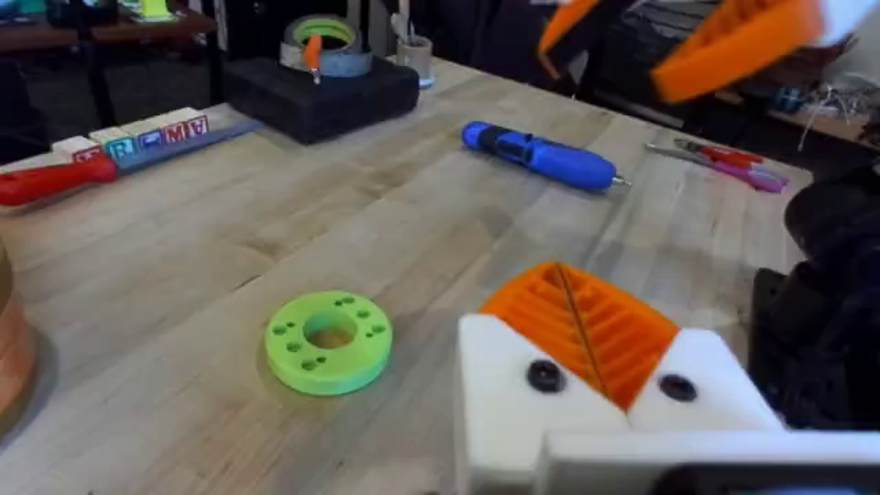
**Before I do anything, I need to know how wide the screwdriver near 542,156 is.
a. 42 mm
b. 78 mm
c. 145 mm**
a

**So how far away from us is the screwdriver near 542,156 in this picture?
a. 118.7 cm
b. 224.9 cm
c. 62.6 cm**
c

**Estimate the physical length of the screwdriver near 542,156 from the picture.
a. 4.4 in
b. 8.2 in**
b

